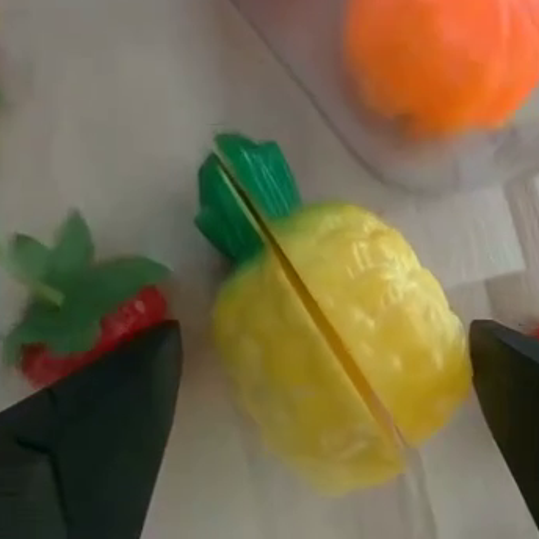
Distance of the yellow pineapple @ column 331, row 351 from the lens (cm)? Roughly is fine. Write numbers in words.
Nine centimetres.
